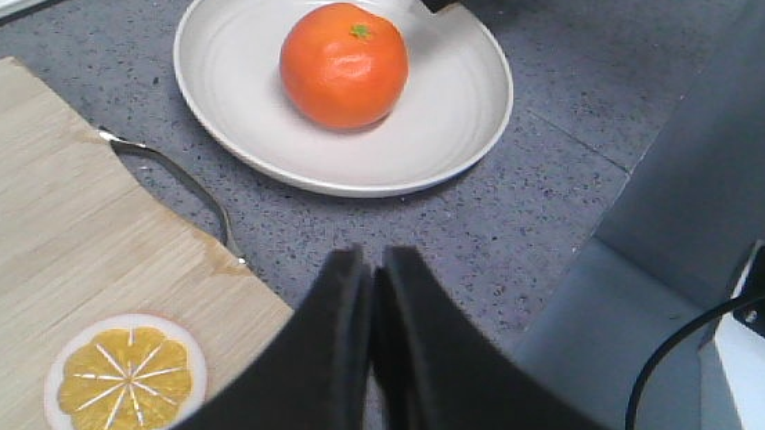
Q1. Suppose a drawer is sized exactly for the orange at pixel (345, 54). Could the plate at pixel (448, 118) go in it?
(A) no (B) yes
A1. (A)

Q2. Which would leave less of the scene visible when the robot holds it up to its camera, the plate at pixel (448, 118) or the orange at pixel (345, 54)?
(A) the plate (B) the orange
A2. (A)

